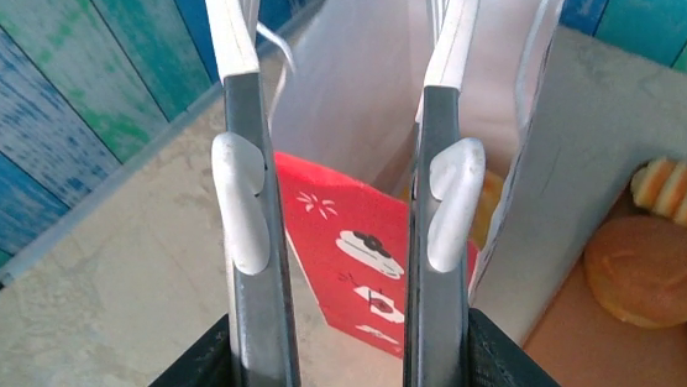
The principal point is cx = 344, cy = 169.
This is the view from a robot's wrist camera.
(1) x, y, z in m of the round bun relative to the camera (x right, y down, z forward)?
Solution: 0.241, 0.081, 0.379
